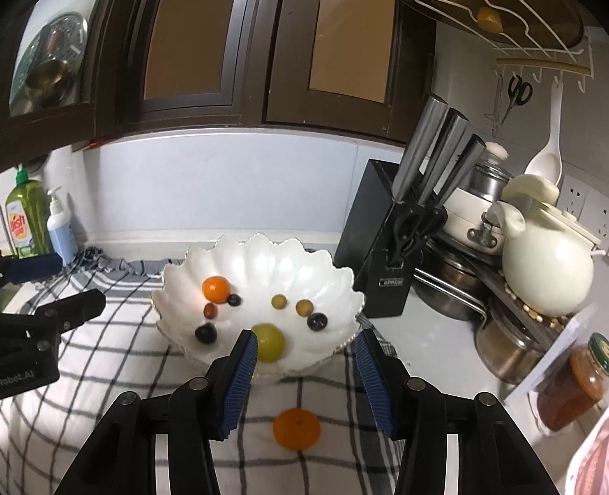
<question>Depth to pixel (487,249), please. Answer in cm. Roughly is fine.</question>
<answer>34</answer>
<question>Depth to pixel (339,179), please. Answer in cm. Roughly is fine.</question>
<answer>47</answer>
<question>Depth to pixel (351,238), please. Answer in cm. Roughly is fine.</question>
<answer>42</answer>
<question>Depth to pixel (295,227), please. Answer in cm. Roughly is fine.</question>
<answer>51</answer>
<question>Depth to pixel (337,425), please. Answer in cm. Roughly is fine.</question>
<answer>22</answer>
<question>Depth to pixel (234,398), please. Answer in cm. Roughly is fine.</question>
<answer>7</answer>
